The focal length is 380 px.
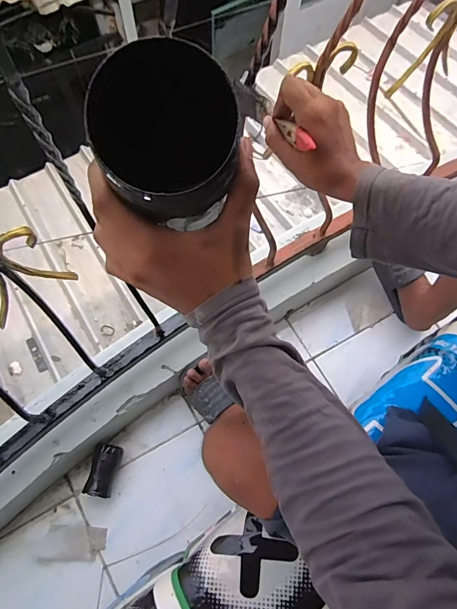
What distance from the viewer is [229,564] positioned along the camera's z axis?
426 mm

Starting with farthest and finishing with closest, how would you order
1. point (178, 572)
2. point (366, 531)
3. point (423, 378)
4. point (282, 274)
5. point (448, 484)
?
1. point (282, 274)
2. point (423, 378)
3. point (178, 572)
4. point (448, 484)
5. point (366, 531)

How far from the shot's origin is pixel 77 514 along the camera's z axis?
74.6cm

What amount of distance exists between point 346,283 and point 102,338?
1.440 m

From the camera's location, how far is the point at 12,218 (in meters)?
2.454

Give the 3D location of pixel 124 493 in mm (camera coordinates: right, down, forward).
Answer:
(-222, 403, 764)

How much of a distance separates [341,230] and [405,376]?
35.5 centimetres

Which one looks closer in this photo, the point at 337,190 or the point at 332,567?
the point at 332,567

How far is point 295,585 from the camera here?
419 mm

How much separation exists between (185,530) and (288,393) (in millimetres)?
622

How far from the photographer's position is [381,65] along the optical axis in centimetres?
65.9

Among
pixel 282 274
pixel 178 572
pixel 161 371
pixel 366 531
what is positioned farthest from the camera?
pixel 282 274

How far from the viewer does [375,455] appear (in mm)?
288

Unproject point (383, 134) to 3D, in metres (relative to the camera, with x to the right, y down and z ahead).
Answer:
(0.937, -1.016, 2.440)

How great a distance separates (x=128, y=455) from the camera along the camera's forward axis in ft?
2.594

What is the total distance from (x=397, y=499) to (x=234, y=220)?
0.234m

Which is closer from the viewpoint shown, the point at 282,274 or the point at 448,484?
the point at 448,484

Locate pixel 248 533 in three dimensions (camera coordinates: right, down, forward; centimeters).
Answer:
(2.5, 28.6, 44.4)

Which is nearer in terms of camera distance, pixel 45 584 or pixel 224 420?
pixel 224 420

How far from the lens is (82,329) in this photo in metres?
2.038

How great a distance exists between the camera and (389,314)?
91.1 cm

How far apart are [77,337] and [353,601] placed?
1.982m

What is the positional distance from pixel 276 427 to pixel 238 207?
16.2 centimetres
